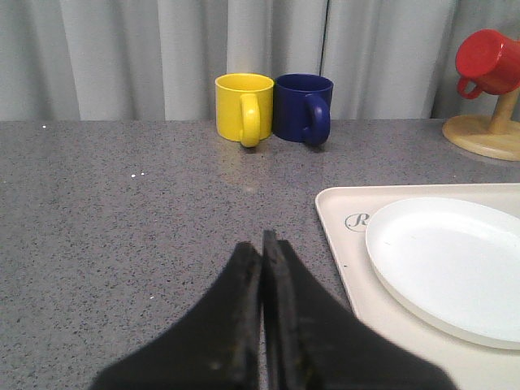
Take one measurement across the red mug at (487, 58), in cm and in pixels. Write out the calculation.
Physical size ≈ 8.2 cm
Opposite edges: (487, 29), (487, 93)
Size in pixels = 93 - 29 = 64 px
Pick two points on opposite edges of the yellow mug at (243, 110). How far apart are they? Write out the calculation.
Physical size ≈ 8.3 cm
Opposite edges: (216, 110), (271, 110)
Size in pixels = 271 - 216 = 55 px
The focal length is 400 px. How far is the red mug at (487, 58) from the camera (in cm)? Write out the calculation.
Distance = focal length * physical size / size in pixels = 400 * 8.2 / 64 = 51.2 cm
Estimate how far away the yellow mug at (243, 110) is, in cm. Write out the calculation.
Distance = focal length * physical size / size in pixels = 400 * 8.3 / 55 = 60.4 cm
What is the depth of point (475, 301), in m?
0.337
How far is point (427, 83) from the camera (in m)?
0.668
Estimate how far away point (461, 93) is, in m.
0.578
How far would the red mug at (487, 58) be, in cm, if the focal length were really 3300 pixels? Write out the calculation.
Distance = focal length * physical size / size in pixels = 3300 * 8.2 / 64 = 422.8 cm
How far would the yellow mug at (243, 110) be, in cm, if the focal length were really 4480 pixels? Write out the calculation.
Distance = focal length * physical size / size in pixels = 4480 * 8.3 / 55 = 676.1 cm
